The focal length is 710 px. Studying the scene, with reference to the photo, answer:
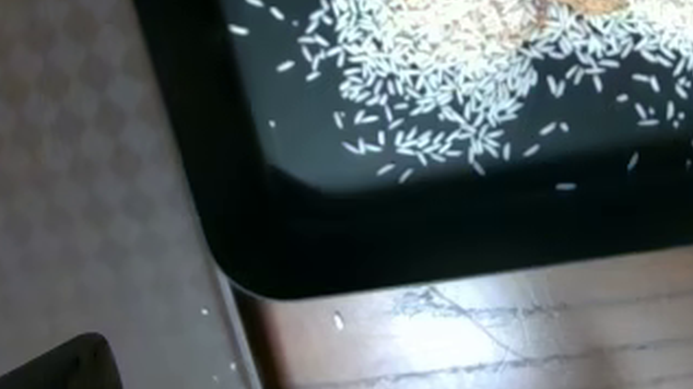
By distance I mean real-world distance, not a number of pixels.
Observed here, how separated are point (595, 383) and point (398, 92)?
0.140m

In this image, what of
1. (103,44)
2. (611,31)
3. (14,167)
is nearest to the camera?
(611,31)

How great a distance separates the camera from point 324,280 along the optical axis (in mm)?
251

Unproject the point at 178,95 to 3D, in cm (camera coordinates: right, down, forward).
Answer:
(-5.5, -3.4, 24.5)

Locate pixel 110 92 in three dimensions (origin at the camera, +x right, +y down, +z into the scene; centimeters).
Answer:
(-8.6, -3.8, 27.7)

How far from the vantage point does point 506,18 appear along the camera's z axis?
228 millimetres

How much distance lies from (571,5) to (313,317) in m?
0.158

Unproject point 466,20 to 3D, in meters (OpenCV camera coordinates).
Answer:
(0.041, -0.059, 0.233)

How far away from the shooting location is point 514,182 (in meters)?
0.253

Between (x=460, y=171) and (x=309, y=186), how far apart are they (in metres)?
0.057

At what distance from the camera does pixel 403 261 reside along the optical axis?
0.820 ft

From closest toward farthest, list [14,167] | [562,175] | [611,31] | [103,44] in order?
[611,31] → [562,175] → [103,44] → [14,167]

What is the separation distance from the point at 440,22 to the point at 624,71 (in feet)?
0.214

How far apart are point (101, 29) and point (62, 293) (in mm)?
113

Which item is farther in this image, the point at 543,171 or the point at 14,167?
the point at 14,167

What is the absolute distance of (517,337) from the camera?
0.278 metres

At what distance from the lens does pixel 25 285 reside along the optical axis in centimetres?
31.6

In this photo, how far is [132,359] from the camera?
31.8 centimetres

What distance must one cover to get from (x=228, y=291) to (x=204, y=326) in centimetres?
2.6

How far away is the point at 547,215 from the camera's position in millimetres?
247

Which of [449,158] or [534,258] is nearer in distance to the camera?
[534,258]

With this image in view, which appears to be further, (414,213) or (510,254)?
(414,213)

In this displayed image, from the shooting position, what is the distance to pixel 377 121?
0.257m
